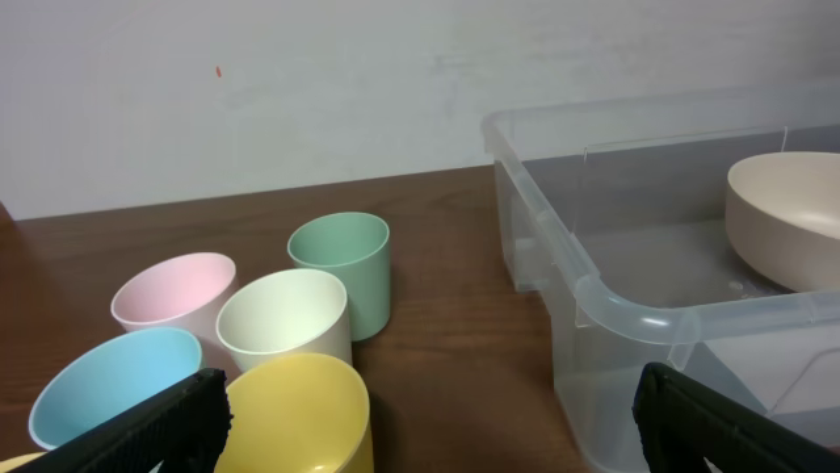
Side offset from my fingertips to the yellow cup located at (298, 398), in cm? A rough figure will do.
left: 7
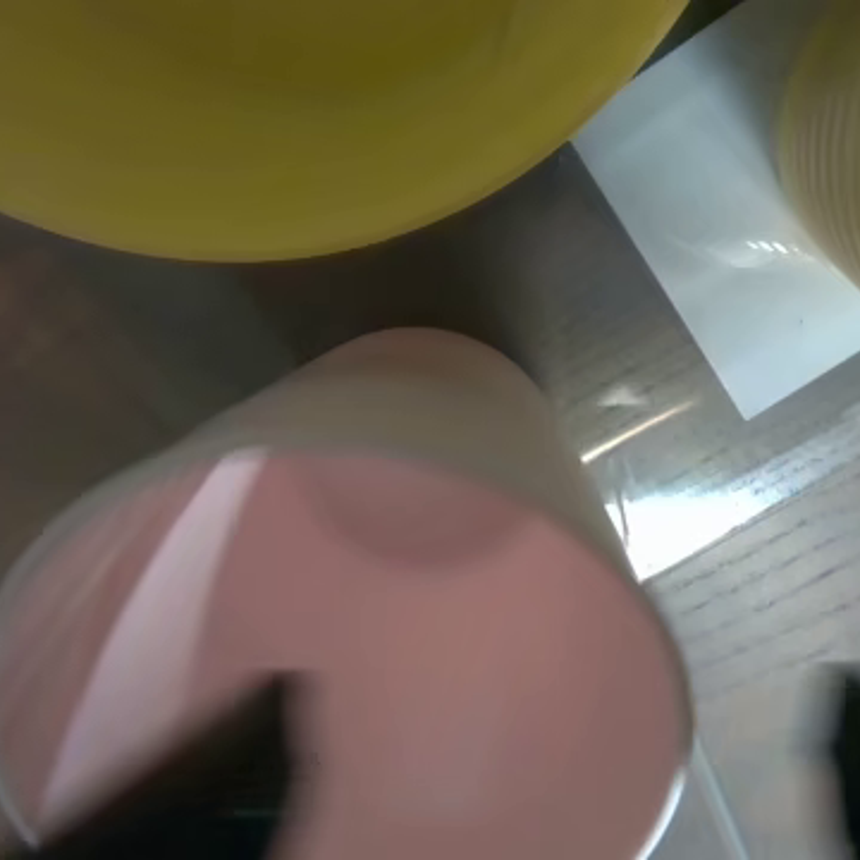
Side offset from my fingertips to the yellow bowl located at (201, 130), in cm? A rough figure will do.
left: 5
